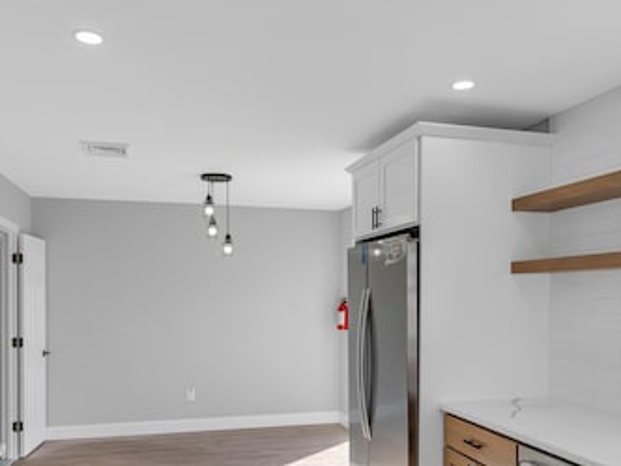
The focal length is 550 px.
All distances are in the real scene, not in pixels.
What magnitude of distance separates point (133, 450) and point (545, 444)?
4070 mm

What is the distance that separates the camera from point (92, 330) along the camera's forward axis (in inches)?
220

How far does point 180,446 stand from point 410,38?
14.3ft

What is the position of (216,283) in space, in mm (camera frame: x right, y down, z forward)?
(-1034, 568, 5956)

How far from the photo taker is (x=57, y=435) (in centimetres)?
534

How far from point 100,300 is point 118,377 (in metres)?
0.82

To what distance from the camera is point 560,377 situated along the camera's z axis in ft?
9.72

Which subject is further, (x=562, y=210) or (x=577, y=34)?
(x=562, y=210)

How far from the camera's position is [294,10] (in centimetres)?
200

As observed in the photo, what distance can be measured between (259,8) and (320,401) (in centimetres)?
493

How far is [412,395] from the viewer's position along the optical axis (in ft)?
9.31

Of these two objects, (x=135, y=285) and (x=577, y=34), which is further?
(x=135, y=285)

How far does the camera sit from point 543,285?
3.08 metres

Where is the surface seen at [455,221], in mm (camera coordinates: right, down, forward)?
(769, -48, 2964)

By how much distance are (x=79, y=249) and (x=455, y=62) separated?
14.6 ft

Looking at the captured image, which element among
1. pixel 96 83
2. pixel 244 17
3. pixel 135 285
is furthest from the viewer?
pixel 135 285

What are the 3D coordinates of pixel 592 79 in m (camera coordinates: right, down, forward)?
(1.30, -0.70, 2.66)

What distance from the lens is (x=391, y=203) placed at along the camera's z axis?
3222 millimetres

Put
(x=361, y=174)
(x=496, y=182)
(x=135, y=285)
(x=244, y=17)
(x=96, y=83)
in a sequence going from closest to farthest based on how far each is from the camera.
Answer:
(x=244, y=17) < (x=96, y=83) < (x=496, y=182) < (x=361, y=174) < (x=135, y=285)

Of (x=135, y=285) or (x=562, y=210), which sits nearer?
(x=562, y=210)

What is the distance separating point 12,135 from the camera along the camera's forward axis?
3388 millimetres

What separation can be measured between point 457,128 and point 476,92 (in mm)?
238

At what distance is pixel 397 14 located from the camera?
2034mm
